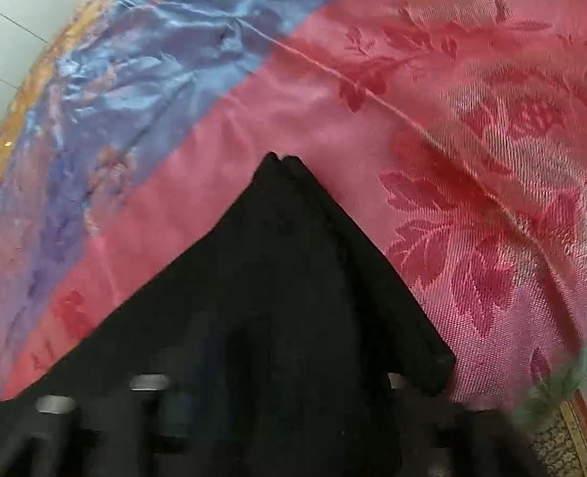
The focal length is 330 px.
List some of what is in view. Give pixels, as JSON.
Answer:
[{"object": "bedspread", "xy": [471, 83]}, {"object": "patterned rug", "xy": [577, 454]}, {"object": "pants", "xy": [271, 269]}]

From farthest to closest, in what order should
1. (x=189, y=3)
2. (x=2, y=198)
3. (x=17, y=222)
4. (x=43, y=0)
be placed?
1. (x=43, y=0)
2. (x=2, y=198)
3. (x=17, y=222)
4. (x=189, y=3)

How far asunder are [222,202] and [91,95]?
0.310 meters

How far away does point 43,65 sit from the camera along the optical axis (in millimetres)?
729

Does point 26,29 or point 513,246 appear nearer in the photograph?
point 513,246

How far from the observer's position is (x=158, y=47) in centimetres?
26.5

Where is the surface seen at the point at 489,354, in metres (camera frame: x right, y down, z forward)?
(0.074, 0.043, 0.099)

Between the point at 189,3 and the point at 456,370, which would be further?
the point at 189,3

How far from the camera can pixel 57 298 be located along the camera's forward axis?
0.823 ft

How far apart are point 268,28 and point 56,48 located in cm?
97.4

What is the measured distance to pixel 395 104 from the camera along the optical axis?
0.143 metres

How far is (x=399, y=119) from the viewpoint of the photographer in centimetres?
14.1

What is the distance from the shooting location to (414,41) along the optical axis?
14.7cm

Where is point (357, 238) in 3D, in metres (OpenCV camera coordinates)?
(0.027, 0.000, 0.134)

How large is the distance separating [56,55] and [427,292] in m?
1.033

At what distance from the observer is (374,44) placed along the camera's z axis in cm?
15.5

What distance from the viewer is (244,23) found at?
20.9 centimetres

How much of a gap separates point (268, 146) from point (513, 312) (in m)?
0.141
